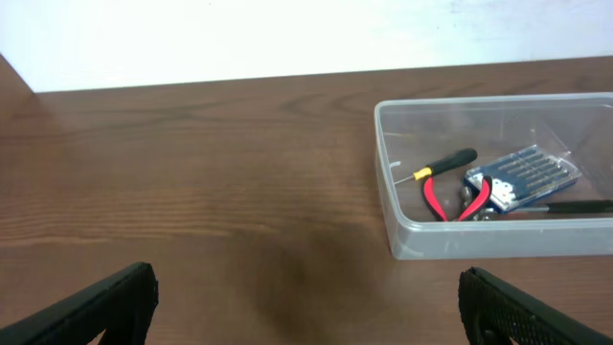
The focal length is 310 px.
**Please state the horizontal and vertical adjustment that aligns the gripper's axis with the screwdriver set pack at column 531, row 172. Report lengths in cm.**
right by 30.4 cm; down by 11.3 cm

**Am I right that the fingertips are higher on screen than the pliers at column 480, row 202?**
no

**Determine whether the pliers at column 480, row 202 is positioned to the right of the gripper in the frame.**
yes

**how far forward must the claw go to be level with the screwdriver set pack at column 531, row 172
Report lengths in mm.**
307 mm

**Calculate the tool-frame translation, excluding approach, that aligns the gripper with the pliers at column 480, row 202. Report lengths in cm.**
right by 20.5 cm; down by 12.2 cm

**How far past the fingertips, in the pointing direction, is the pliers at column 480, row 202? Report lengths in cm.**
24.6 cm

